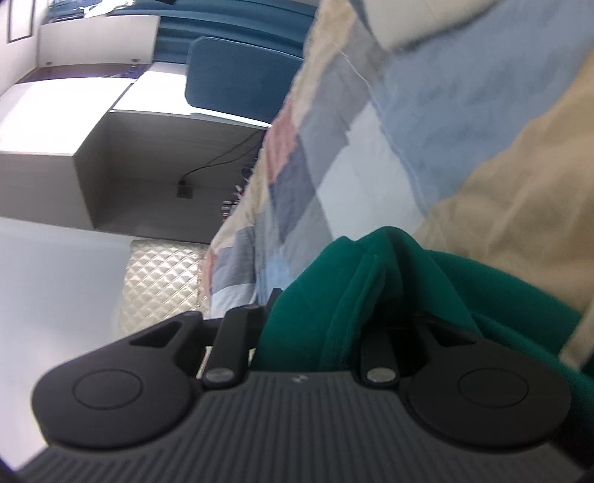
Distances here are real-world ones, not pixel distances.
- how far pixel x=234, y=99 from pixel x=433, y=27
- About 46.9 inches.
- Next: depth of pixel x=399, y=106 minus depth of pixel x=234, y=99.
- About -37.5 inches.
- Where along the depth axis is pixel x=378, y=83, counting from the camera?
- About 10.1 inches.
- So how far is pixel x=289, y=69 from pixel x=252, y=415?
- About 49.7 inches.
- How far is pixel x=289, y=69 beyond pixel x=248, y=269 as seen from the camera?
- About 13.6 inches.
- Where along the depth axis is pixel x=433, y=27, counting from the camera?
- About 6.3 inches.
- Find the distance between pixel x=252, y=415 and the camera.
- About 1.7 inches.
